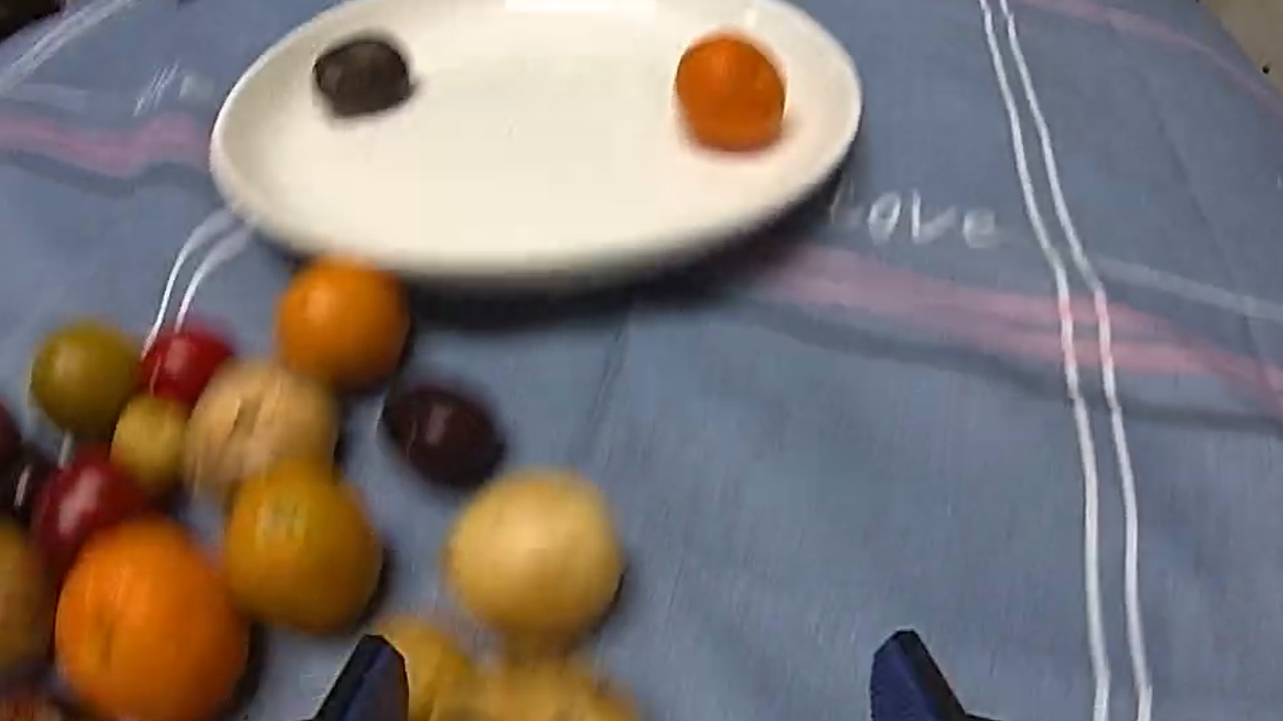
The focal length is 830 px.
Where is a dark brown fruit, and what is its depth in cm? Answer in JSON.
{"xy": [443, 429], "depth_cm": 20.3}
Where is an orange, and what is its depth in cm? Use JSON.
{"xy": [153, 635], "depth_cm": 14.6}
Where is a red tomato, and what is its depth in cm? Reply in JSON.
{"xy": [182, 357], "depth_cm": 21.4}
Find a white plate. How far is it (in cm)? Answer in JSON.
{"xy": [539, 157], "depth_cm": 30.7}
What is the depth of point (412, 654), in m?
0.163
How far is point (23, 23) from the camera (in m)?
1.090
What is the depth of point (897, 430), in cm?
22.5
